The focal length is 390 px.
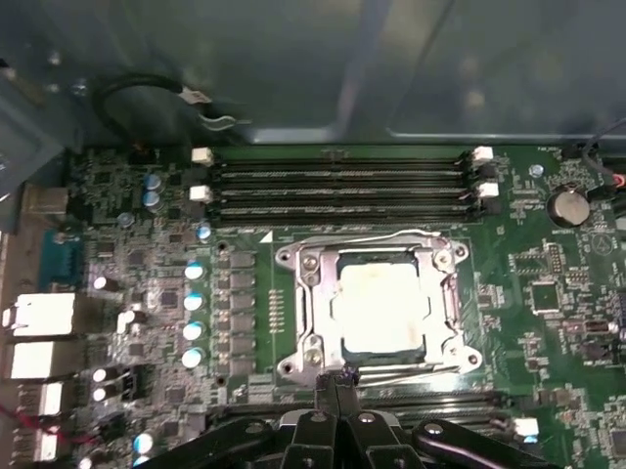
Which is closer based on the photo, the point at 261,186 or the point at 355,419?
the point at 355,419

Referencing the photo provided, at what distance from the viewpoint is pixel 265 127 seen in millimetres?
207

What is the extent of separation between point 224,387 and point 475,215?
0.513 ft

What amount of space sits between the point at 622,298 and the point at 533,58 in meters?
0.146

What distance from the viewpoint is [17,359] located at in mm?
158

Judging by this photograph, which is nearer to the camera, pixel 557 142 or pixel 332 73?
pixel 332 73

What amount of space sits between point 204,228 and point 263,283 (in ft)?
0.135

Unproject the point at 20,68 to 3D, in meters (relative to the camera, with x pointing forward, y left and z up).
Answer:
(0.130, 0.099, 0.058)

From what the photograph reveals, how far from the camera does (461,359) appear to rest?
19.4 cm

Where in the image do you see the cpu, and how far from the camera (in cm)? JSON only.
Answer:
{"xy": [377, 308], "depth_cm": 19.4}

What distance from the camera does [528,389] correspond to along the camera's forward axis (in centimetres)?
19.8

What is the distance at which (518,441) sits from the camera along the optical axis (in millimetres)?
179

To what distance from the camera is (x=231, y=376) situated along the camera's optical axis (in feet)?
0.622

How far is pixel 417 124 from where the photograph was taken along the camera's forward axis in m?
0.207

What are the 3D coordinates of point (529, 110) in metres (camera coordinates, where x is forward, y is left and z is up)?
(0.196, -0.111, 0.066)

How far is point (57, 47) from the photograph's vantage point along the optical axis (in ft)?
0.451

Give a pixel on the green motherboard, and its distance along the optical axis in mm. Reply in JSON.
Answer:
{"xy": [548, 292], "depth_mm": 210}

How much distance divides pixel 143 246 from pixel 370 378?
134 mm

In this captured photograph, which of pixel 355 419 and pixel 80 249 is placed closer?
pixel 355 419
